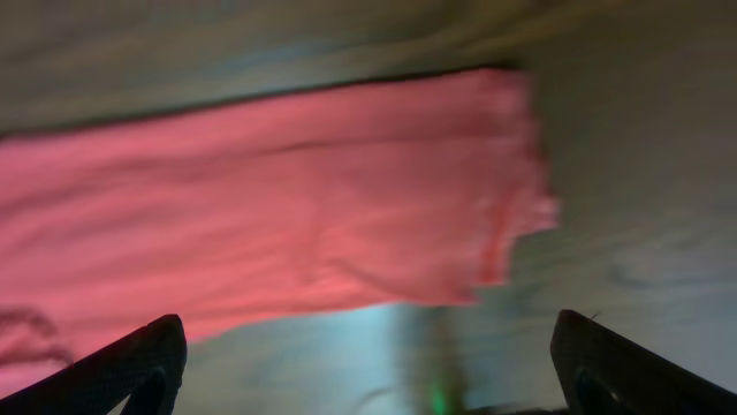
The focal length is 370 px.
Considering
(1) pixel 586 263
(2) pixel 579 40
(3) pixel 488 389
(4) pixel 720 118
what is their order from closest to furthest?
(2) pixel 579 40 → (4) pixel 720 118 → (1) pixel 586 263 → (3) pixel 488 389

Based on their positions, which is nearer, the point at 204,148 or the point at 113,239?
the point at 204,148

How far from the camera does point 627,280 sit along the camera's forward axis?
0.29m

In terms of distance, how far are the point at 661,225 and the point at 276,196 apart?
26.9 centimetres

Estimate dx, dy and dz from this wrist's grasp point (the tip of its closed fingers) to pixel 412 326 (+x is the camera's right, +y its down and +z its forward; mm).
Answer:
(38, 62, 206)

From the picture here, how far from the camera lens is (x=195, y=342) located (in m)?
0.29

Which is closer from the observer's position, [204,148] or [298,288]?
[204,148]

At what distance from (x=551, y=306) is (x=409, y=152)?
18.7 cm

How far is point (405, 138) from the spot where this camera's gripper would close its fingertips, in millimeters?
142

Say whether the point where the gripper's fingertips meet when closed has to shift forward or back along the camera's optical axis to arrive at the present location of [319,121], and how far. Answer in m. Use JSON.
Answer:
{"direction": "forward", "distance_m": 0.110}

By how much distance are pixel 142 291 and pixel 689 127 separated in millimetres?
367

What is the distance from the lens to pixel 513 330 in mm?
313

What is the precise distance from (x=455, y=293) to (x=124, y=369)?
9.54 inches

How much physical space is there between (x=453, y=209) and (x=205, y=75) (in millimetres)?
163

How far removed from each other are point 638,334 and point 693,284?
0.06 meters

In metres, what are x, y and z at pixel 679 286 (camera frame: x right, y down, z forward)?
(0.257, 0.066, 0.302)

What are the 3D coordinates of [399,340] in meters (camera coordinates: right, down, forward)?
(0.028, 0.111, 0.308)

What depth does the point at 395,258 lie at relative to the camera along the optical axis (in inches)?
10.25

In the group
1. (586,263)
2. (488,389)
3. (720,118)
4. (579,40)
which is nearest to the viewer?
(579,40)

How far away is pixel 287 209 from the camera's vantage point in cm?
23.1

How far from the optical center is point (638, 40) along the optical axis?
0.640 feet

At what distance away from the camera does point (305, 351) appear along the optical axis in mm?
305

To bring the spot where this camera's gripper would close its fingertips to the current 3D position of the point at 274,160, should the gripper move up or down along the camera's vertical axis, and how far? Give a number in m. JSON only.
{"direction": "up", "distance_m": 0.061}

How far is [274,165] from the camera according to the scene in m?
0.21

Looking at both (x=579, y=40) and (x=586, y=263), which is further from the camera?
(x=586, y=263)

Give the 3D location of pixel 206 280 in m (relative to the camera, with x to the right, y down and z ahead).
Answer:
(-0.109, 0.051, 0.256)

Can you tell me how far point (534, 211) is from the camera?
0.25m
